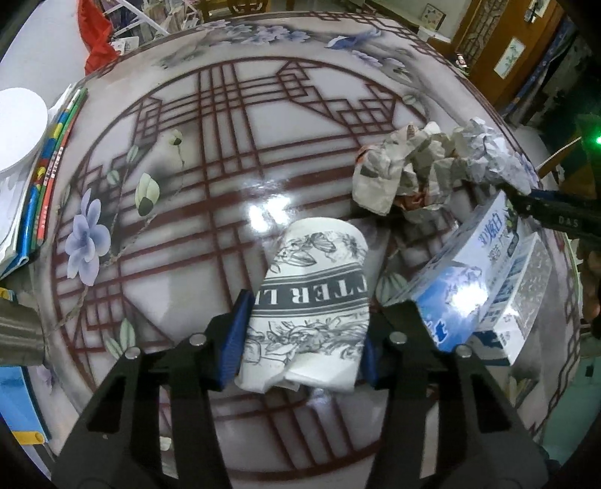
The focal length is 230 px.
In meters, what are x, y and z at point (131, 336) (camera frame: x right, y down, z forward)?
(-0.120, 0.072, 0.122)

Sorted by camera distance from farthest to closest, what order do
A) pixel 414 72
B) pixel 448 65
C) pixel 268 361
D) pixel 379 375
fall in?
pixel 448 65, pixel 414 72, pixel 268 361, pixel 379 375

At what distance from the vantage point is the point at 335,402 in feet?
0.391

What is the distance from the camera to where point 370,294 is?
5.68 inches

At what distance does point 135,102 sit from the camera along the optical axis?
0.199 m

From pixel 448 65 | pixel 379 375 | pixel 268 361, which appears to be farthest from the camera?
pixel 448 65

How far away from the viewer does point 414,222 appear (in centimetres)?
14.9

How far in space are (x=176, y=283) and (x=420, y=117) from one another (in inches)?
11.17

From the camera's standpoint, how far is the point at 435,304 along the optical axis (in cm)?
10.6

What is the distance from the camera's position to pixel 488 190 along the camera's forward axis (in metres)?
0.183

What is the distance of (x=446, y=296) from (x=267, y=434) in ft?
0.460

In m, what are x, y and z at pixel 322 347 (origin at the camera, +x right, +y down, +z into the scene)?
(0.009, 0.045, 0.085)

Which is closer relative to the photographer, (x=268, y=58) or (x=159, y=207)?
(x=159, y=207)

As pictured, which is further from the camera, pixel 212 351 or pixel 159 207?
pixel 159 207

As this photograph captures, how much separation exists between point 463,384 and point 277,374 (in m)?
0.070

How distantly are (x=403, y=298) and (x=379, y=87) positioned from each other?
0.780ft

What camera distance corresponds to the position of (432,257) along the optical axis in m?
0.155

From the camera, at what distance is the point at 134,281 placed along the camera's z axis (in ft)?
0.444

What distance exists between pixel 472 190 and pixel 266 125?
0.210 metres

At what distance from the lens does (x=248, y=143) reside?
17.8cm

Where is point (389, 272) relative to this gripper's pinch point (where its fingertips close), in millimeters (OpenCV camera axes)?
(63, -10, 20)

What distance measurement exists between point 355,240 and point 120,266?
0.552ft

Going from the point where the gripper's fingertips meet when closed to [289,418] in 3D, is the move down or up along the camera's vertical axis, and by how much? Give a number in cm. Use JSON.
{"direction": "down", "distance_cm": 8.1}

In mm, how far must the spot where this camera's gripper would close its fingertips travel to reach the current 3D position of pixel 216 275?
55

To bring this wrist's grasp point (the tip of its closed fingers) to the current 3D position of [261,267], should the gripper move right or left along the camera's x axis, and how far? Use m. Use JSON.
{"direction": "left", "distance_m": 0.024}

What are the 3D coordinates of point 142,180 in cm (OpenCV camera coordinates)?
(-13.5, -4.7, 16.2)

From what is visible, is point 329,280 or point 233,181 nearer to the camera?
point 329,280
